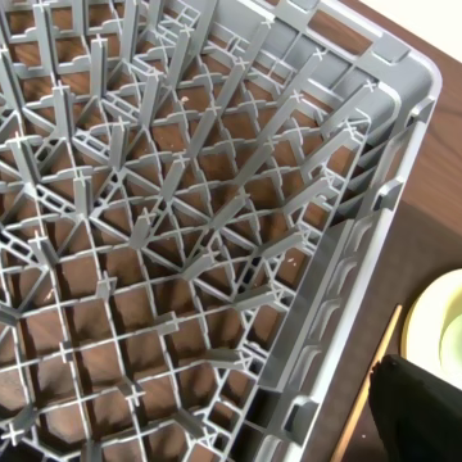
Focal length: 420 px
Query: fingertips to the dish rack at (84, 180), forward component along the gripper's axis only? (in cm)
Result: 20.9 centimeters
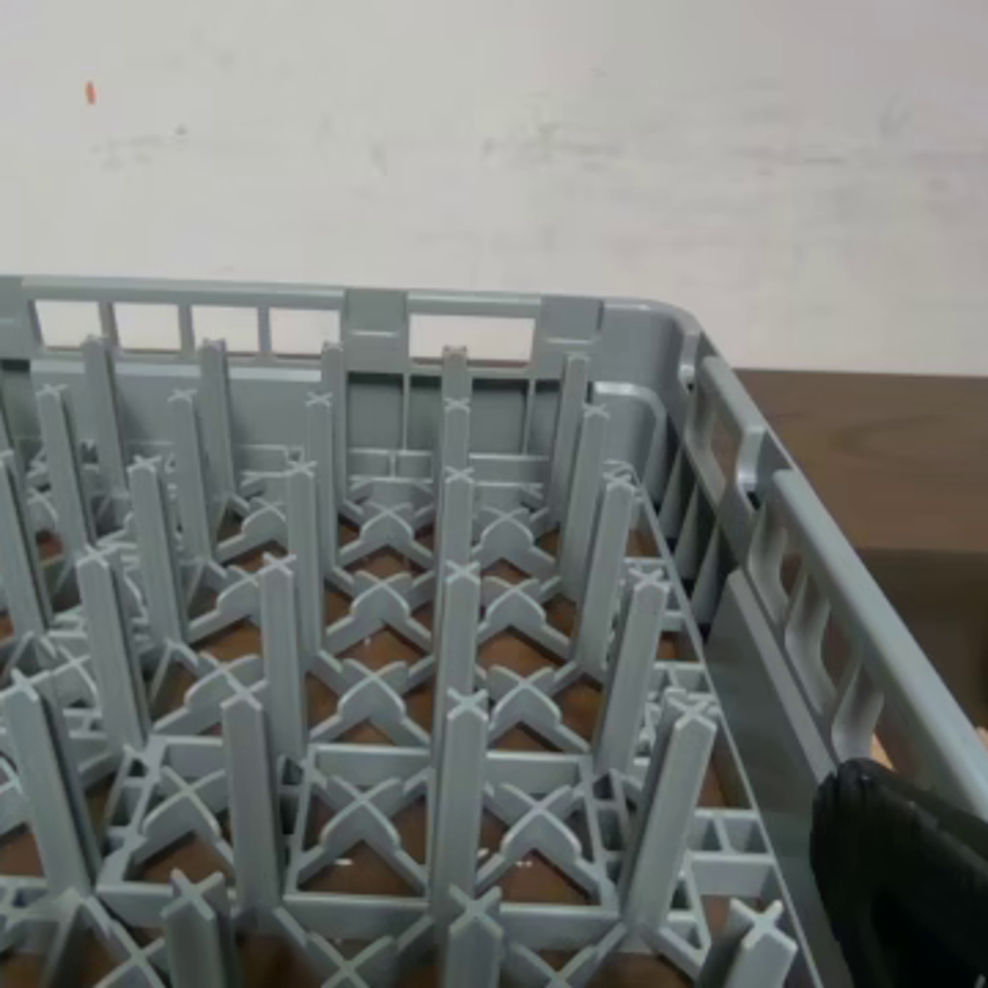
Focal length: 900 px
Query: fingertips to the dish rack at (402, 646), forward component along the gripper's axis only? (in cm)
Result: 21.8 centimeters
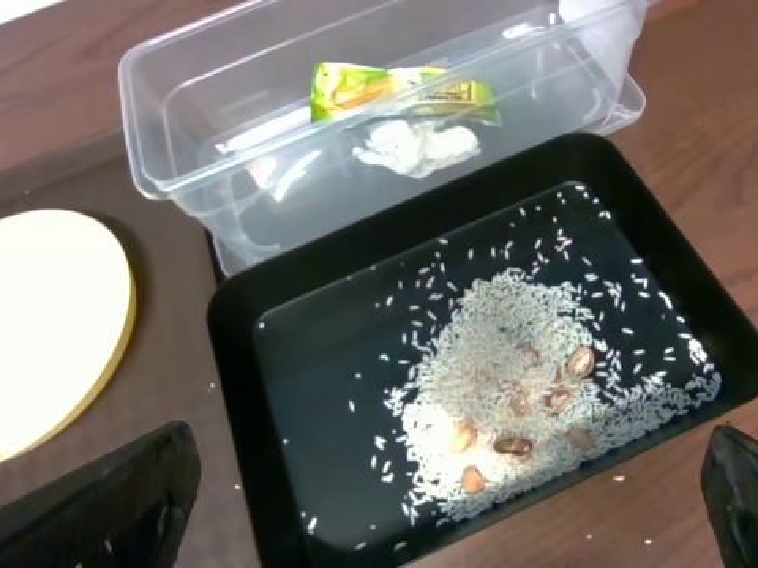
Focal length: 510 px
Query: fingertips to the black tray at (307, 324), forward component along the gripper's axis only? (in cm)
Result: 21.5 centimeters
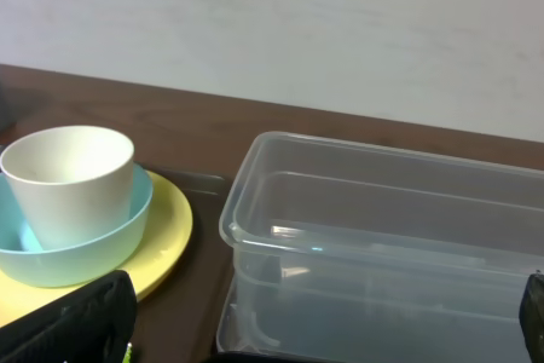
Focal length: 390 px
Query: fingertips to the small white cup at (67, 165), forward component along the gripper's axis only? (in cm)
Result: 18.1 centimeters
